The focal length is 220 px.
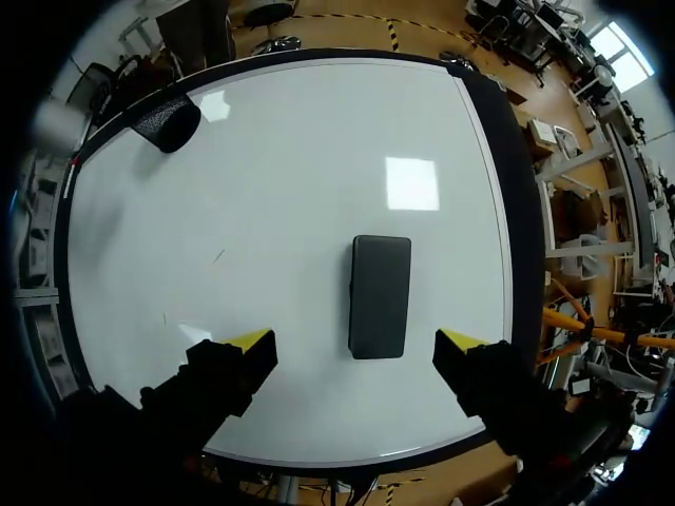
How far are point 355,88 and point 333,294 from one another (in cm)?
25.8

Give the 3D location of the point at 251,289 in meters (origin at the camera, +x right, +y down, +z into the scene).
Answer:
(-0.103, 0.037, 0.213)

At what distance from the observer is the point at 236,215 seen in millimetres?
215

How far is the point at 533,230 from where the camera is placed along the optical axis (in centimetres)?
23.9

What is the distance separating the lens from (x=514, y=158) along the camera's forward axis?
0.795 ft

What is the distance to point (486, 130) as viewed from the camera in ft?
0.790

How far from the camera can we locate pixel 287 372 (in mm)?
211

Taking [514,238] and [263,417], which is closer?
[263,417]

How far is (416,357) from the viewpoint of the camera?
22.1cm

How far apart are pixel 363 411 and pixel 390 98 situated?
38.9 centimetres

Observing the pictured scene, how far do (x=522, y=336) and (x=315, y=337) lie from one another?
0.285 meters

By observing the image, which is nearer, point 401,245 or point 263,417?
point 401,245

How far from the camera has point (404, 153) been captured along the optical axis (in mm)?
230

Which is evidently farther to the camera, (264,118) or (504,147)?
(504,147)

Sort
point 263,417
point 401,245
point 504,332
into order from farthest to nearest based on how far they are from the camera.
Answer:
point 504,332
point 263,417
point 401,245

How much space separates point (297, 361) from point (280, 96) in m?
0.320

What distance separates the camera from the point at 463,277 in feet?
0.746

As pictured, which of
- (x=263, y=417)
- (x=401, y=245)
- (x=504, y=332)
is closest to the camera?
(x=401, y=245)

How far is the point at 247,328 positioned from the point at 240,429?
16.3 centimetres

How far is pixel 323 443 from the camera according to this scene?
20.9 cm

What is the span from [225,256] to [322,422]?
0.224m

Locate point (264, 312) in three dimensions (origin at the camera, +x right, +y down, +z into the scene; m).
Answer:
(-0.089, 0.061, 0.213)

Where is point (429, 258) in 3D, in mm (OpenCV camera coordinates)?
(84, 5, 226)
